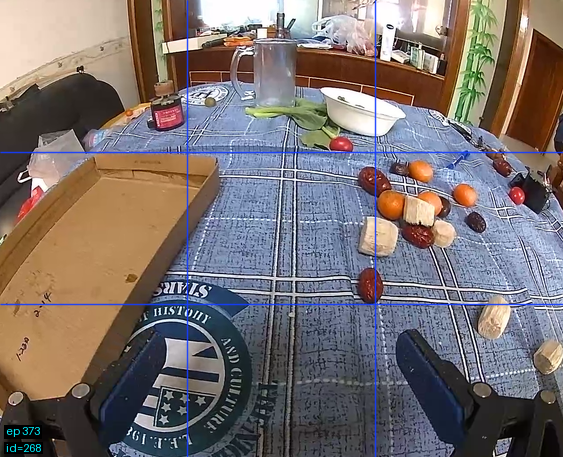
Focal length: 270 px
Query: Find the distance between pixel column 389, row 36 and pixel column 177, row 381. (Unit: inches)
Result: 43.0 in.
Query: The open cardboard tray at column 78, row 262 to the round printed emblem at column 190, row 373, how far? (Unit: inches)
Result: 6.4 in.
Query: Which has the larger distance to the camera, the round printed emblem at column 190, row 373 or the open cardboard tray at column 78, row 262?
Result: The open cardboard tray.
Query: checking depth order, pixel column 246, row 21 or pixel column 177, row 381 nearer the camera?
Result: Pixel column 177, row 381.
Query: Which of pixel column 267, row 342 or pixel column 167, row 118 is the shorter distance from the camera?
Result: Pixel column 267, row 342.
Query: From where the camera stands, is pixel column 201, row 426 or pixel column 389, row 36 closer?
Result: Pixel column 201, row 426.
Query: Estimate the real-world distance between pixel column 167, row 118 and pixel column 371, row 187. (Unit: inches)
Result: 14.3 in.
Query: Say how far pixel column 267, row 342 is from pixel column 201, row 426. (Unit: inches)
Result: 2.9 in.
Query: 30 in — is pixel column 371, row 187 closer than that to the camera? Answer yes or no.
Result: Yes.
